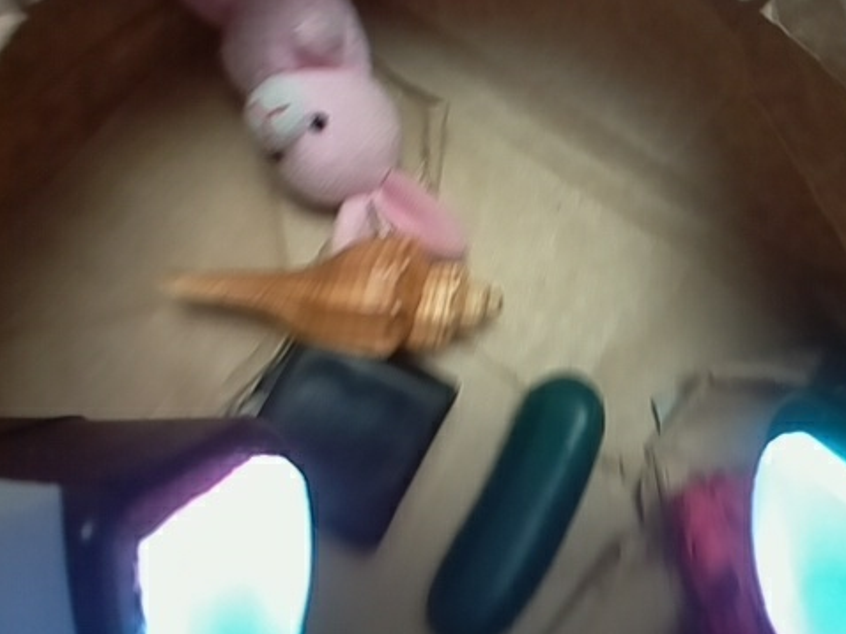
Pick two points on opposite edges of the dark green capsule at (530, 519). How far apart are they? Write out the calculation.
Actual size: about 2.4 cm
Endpoints: (480, 494), (564, 536)
Size in the image = sqrt((564 - 480)^2 + (536 - 494)^2) = 94 px
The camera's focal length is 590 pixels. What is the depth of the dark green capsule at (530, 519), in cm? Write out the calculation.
Distance = focal length * actual size / size in the image = 590 * 2.4 / 94 = 15.1 cm
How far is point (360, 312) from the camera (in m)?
0.145
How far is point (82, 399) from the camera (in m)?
0.155
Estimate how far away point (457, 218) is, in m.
0.189
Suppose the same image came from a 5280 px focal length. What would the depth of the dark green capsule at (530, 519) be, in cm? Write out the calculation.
Distance = focal length * actual size / size in the image = 5280 * 2.4 / 94 = 134.8 cm
